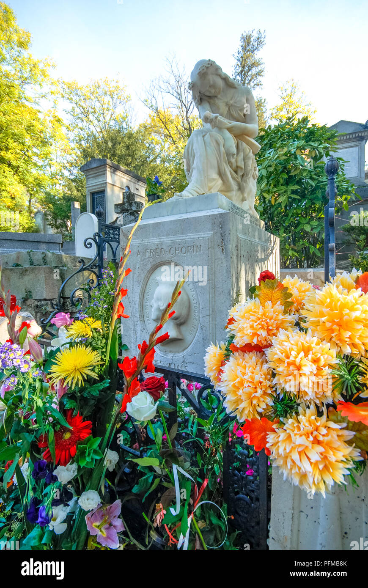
Could you estimate how far the point at 168,266 is from the camera? Give it in meters. Roughly is fine. Tell me briefly.
Looks like 2.1 m.

Could you estimate how far the marble statue of seated woman is from the camera? Give it in meters. Roughly is fine. Tell me briefly.
Looks like 2.3 m.

Could you estimate how far the white ribbon at 177,511 is from the camera? Give it in meters. Roughly is fine. Tell me briefly.
Looks like 1.0 m.

Could you estimate how far the point at 201,180 is from the camera? Give it in meters. Roughly is fine. Tell me briefly.
Looks like 2.2 m.

Could you estimate how far the point at 365,372 is from the camera? Give it in meters. Roughly is fine. Tell me briefly.
Looks like 0.9 m.

Could you estimate how far the point at 223,268 is from the camera? Give it in meters. Roughly is fine. Tell me briefly.
Looks like 1.9 m.

